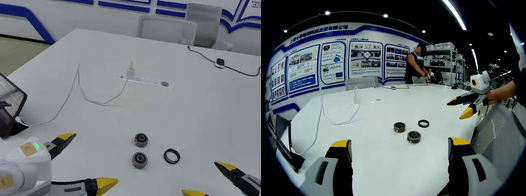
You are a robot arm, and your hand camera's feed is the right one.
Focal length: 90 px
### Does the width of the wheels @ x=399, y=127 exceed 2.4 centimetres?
Yes.

